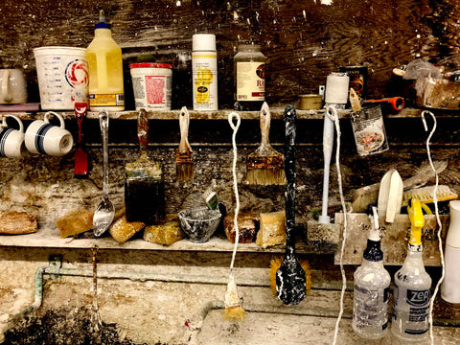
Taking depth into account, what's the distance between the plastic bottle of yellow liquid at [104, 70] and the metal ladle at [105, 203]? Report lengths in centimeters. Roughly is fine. Straight line: 31cm.
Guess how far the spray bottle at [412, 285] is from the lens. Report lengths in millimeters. It's about 1285mm away.
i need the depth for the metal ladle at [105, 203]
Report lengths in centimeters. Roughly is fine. That's 140cm.
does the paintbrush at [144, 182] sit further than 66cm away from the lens yes
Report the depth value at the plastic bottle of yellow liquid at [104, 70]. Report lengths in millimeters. It's about 1344mm away.
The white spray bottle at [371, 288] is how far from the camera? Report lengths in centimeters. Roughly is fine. It's about 128cm away.
